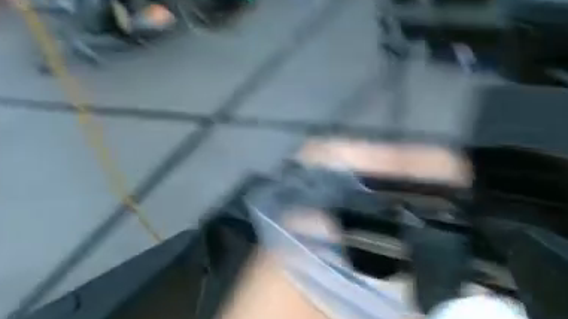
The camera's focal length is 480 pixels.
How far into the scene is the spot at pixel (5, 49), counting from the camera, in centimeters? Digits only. 409
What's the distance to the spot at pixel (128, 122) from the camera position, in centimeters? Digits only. 281
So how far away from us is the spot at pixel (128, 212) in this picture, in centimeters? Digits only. 207
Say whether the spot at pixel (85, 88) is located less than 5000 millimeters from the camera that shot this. yes
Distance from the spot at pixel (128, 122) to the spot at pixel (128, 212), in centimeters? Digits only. 89
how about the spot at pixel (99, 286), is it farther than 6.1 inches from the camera no
